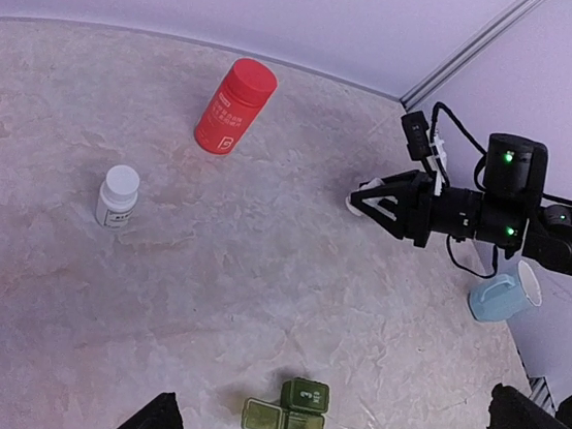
Suppose a coordinate system puts the bottle at (246, 88) at a lower x than the small white cap at (122, 179). Toward which image side, left or right, does x increase?
Left.
Suppose a pointer is wrongly resting on the small white cap at (122, 179) instead of the bottle at (246, 88). To fix it, should it slide left or right in the picture?
Right.
